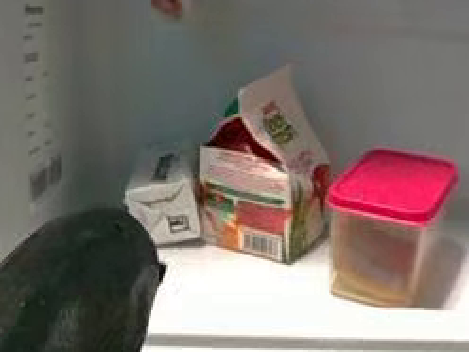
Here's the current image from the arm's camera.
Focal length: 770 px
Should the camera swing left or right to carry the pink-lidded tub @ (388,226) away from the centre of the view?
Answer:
left
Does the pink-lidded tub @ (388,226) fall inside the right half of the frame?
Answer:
yes
